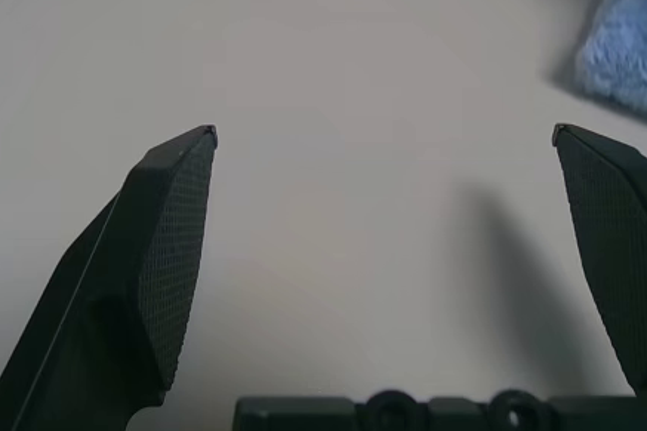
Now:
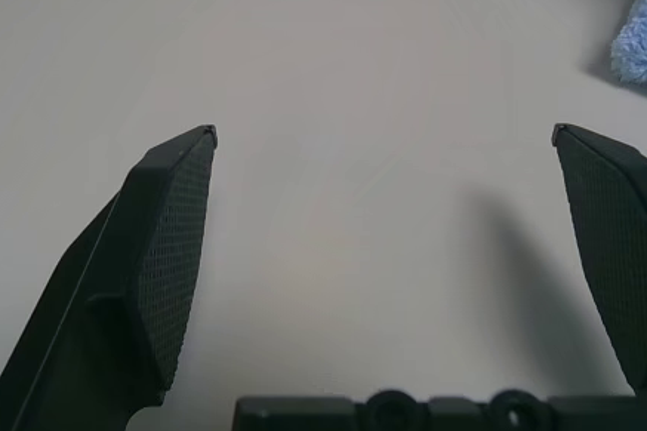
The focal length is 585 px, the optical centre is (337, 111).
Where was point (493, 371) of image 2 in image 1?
hidden
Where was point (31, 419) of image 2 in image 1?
on the gripper
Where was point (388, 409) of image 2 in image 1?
on the gripper
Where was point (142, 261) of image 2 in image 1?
on the gripper
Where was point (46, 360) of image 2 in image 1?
on the gripper
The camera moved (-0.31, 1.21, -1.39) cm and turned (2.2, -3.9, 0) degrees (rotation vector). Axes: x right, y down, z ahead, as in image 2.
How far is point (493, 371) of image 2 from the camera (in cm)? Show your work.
In image 1: hidden, so can't triangulate
Depth ≈ 13.4 cm
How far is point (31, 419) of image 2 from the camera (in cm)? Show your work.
In image 1: it moves with the camera, so can't triangulate
Depth ≈ 6.4 cm
